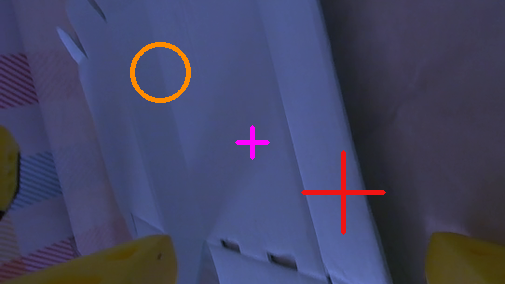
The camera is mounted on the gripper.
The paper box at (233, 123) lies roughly 8.7 cm from the fingertips.
